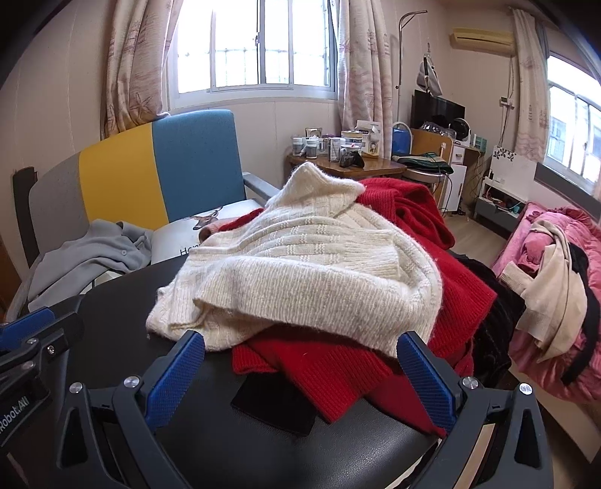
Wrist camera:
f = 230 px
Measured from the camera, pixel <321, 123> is 53 in away.
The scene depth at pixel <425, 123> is 63 in.
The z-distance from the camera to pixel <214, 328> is 11 in.
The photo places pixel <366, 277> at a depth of 10 in.
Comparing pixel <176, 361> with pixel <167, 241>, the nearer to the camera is pixel <176, 361>.
